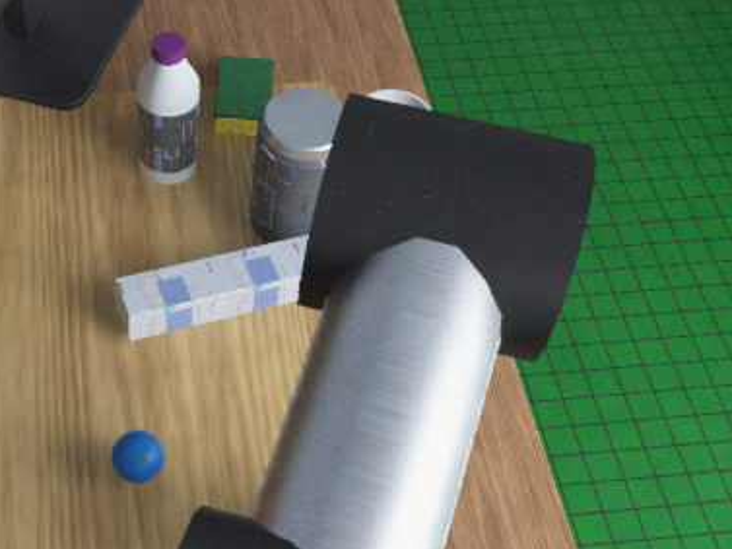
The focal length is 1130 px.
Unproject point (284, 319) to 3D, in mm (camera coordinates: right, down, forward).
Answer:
(-73, 40, 1012)

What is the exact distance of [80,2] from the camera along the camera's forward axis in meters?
1.234

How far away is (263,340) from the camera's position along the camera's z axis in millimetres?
994

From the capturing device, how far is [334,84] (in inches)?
47.94

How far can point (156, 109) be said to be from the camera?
102.3cm

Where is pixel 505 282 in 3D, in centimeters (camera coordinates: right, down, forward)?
(6.0, 0.4, 50.6)

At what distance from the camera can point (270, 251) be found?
101.2 centimetres

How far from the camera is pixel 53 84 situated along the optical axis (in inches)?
45.22

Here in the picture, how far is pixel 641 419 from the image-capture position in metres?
1.789

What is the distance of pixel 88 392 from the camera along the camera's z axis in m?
0.933

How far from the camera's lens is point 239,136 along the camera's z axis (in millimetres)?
1150

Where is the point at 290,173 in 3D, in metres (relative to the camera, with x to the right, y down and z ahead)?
(-0.066, -0.087, 0.979)
